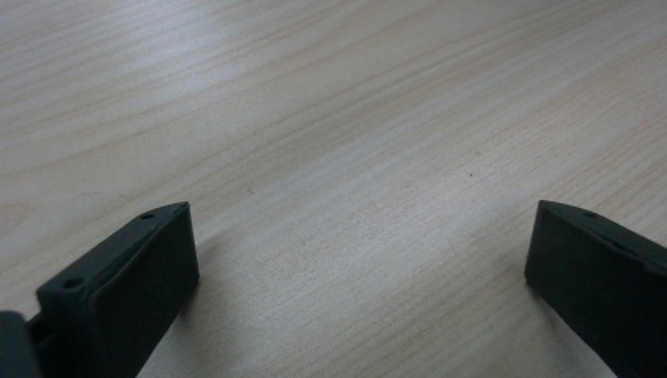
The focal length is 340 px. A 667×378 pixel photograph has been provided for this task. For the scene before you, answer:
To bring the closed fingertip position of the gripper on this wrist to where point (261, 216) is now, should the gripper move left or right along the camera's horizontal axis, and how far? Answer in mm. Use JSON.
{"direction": "left", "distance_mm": 36}

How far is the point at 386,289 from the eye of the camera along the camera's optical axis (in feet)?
0.375

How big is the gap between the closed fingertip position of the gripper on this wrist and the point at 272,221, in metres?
0.034

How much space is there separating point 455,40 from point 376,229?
4.36 inches

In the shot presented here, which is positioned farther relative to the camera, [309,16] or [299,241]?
[309,16]

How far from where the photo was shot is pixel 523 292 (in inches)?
4.43

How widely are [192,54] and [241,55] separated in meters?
0.024

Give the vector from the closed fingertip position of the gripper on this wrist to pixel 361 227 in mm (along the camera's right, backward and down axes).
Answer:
(0, -11, 6)

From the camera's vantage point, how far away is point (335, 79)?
6.20 inches

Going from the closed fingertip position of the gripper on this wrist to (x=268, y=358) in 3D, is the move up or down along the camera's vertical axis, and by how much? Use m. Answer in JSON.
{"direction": "down", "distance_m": 0.044}

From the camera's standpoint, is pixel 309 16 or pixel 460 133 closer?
pixel 460 133

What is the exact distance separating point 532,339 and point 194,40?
0.623 feet

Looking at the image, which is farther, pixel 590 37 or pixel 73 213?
pixel 590 37

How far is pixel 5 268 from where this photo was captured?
0.380 feet

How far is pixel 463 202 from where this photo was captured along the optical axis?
0.425ft

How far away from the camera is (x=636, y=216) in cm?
12.8

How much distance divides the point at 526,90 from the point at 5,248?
0.713 feet

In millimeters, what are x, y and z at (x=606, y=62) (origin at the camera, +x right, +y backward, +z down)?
(133, -165, -62)

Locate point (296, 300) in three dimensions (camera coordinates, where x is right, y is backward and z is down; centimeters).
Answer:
(-1.2, -11.2, 3.6)

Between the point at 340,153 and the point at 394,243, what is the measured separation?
4.2cm

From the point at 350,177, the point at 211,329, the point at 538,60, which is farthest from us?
the point at 538,60

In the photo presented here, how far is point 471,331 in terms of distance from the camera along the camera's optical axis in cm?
10.8

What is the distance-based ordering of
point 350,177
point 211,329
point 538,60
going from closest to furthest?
point 211,329 < point 350,177 < point 538,60

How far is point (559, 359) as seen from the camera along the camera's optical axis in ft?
0.344

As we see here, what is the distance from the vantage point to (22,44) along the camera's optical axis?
16.6 cm

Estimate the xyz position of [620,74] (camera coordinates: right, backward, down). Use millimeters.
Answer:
(137, -161, -55)
